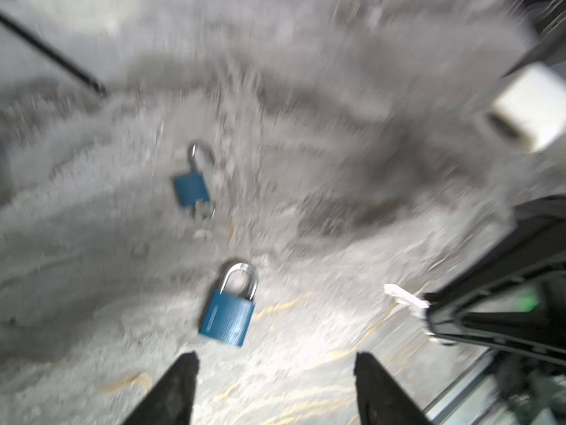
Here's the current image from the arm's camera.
From the image, the width of the padlock near x=231, y=310 is estimated at 3.5 cm.
